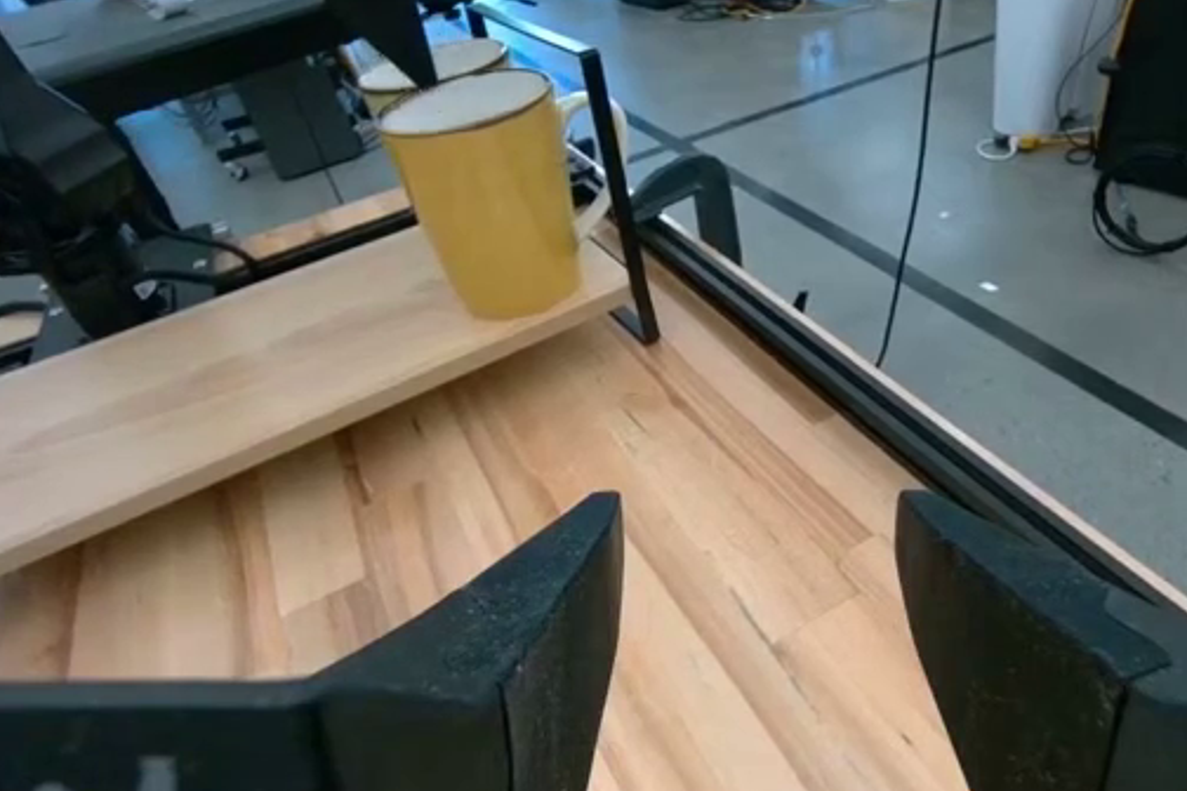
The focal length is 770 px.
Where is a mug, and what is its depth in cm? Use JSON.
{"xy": [474, 133], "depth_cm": 38.0}
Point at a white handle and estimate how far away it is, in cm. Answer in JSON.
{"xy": [573, 102], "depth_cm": 41.8}
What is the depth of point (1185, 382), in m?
1.548
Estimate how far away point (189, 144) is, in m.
3.567
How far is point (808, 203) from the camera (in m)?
2.372
